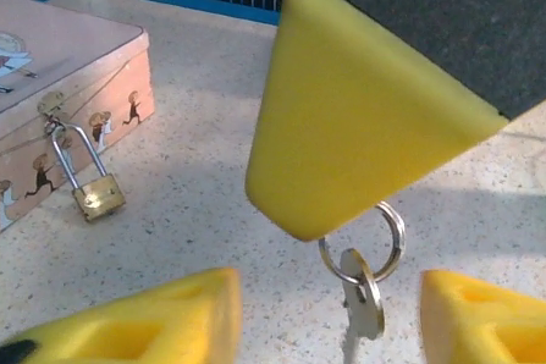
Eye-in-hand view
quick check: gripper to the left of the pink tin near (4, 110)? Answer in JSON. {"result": false}
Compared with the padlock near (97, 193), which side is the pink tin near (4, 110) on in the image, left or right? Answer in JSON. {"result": "left"}
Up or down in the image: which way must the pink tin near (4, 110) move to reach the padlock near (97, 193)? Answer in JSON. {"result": "down"}
